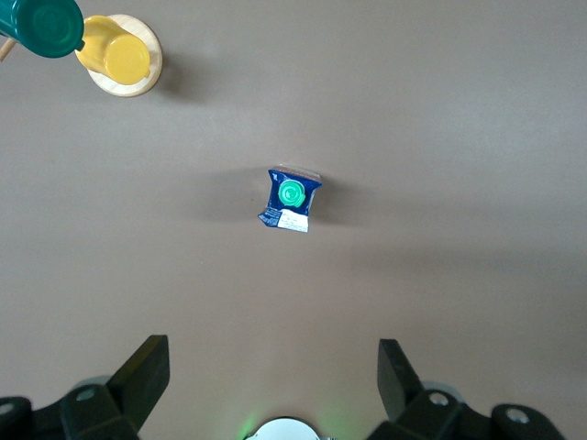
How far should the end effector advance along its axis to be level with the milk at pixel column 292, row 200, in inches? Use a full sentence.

The remaining forward travel before the fingers are even with the milk at pixel column 292, row 200 is 11.4 inches.

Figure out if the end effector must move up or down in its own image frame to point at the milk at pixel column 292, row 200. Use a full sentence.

From the wrist cam's viewpoint, getting the tool on the milk at pixel column 292, row 200 means going up.

